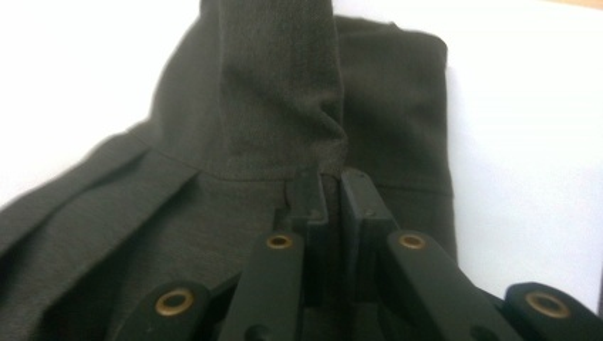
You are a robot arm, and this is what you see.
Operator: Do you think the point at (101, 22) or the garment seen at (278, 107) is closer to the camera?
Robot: The garment seen at (278, 107) is nearer.
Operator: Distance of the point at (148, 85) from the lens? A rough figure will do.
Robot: Approximately 11 inches.
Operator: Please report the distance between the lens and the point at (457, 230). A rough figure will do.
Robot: I'd say 9 inches.
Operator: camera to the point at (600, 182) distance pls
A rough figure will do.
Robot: Maybe 8 inches.
